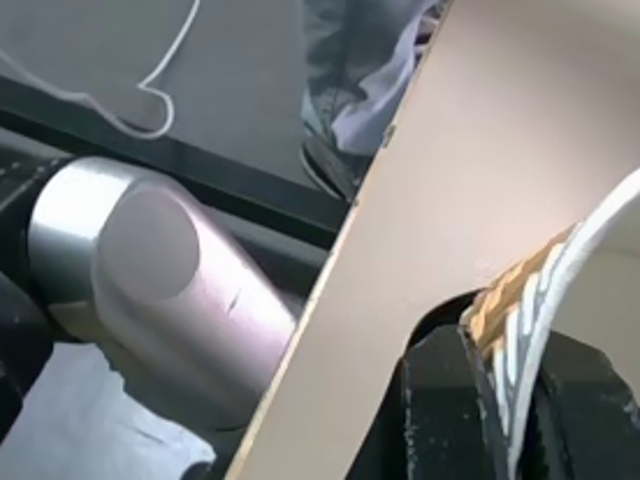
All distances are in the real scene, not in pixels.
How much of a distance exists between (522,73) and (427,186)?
2.82 inches

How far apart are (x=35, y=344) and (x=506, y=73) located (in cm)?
24.3

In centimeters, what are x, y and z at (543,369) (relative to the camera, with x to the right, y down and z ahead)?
(1.8, 1.1, 7.4)

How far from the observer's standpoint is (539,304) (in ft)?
0.251

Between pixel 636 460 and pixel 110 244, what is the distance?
0.398 m

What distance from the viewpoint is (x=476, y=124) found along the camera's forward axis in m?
0.359

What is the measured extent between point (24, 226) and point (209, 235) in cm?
9.8

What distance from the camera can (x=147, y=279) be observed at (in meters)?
0.464

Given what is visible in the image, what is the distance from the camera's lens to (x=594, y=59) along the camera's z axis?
379 millimetres

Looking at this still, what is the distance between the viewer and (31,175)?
18.09 inches

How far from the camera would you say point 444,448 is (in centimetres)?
6.7

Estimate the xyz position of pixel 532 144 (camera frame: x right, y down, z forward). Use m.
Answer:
(0.082, -0.037, 0.353)

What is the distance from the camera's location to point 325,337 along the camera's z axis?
309 millimetres

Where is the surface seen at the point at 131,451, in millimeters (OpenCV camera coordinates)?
(-212, 239, 1060)

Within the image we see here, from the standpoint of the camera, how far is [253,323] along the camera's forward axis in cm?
51.5

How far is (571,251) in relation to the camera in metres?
0.079
